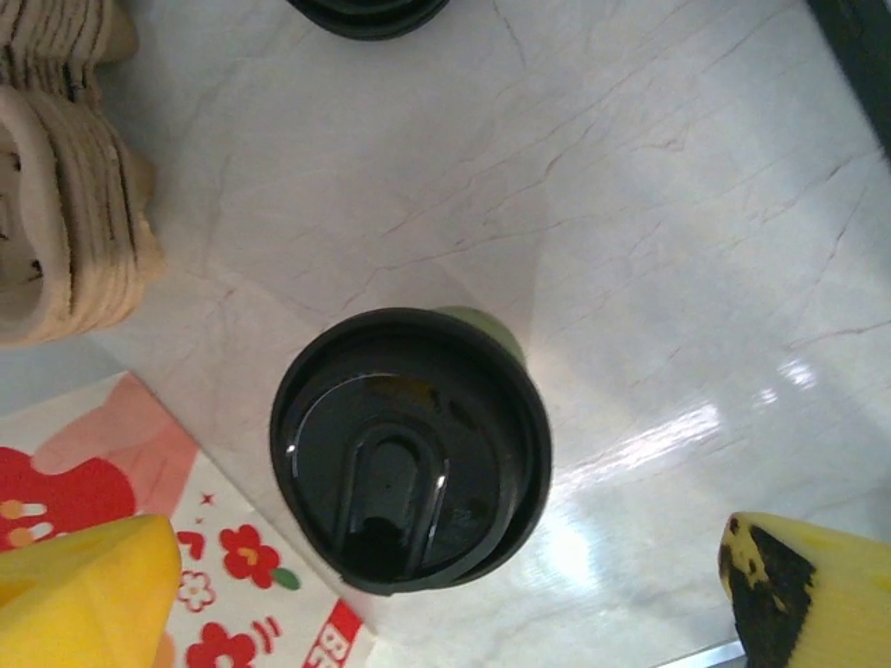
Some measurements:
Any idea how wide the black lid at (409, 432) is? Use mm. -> around 82 mm
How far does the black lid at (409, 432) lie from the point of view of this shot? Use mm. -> around 149 mm
